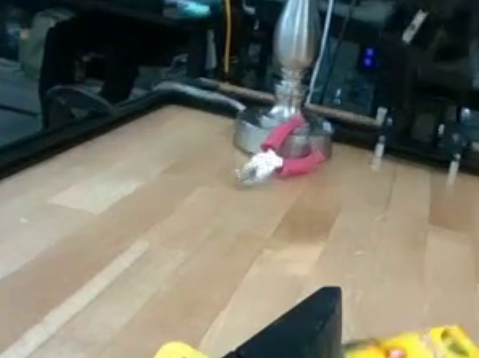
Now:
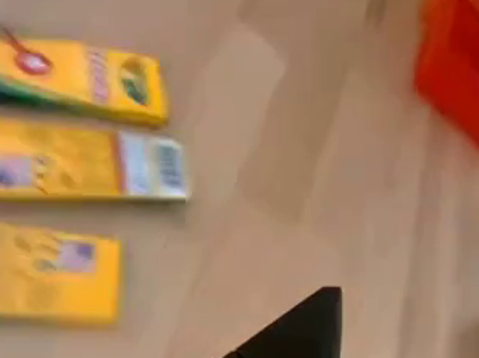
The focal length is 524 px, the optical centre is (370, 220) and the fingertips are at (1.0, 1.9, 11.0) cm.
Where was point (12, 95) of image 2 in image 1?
out of view
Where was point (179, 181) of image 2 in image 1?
out of view
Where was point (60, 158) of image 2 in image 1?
out of view
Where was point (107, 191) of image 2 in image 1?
out of view
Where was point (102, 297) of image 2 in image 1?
out of view
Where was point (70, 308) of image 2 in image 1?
out of view
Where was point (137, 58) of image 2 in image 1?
[447, 328]
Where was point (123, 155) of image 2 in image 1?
out of view
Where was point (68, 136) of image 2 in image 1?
out of view
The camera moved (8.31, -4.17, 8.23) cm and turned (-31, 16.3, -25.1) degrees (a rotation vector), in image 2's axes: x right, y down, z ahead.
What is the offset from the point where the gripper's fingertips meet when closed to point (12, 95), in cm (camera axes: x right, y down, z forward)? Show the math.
In image 1: out of view, so can't triangulate
Estimated depth ≈ 23.6 cm
Right of the camera ≈ -16.4 cm
Down from the camera ≈ -5.7 cm
From the fingertips = (right, down, depth) - fingertips = (-16.4, -5.7, 23.6) - (1.0, 1.9, 11.0) = (-17.4, -7.6, 12.6) cm
Would closing now pinch that exact spot? no
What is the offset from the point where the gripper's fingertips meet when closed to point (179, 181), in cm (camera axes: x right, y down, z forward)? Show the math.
In image 1: out of view, so can't triangulate
Estimated depth ≈ 26.8 cm
Right of the camera = (x - centre x) · depth / focal length = (179 - 370) · 26.8 / 524 = -9.8 cm
Down from the camera = (y - centre y) · depth / focal length = (181 - 220) · 26.8 / 524 = -2.0 cm
From the fingertips = (right, down, depth) - fingertips = (-9.8, -2.0, 26.8) - (1.0, 1.9, 11.0) = (-10.8, -3.9, 15.8) cm
Would closing now pinch that exact spot? no
